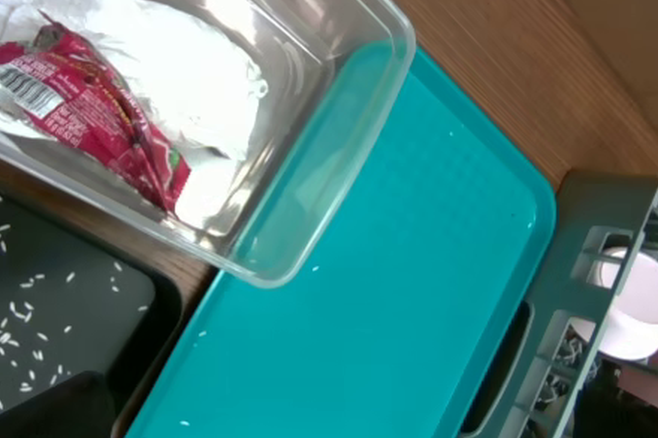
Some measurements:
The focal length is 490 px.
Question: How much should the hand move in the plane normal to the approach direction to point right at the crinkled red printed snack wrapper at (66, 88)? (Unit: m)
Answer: left 0.146 m / up 0.026 m

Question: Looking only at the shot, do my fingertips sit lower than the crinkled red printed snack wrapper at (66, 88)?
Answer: yes

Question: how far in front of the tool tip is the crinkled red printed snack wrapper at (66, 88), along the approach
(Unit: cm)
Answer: approx. 18.7 cm

